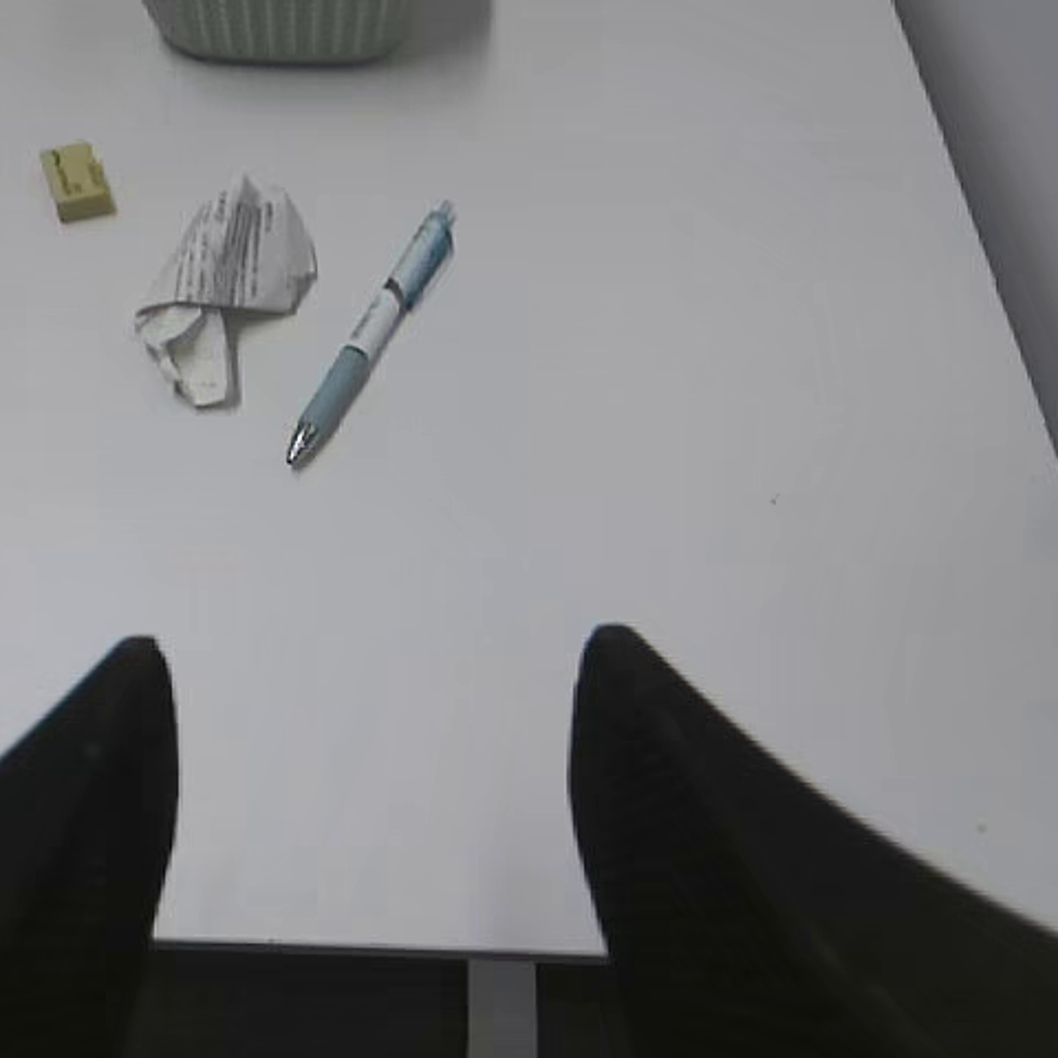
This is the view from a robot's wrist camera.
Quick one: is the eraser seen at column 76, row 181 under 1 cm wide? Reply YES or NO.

NO

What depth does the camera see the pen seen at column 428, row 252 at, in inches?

17.3 in

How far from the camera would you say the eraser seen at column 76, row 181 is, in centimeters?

44.4 cm

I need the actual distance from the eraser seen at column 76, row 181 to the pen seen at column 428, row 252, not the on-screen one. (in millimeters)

147 mm

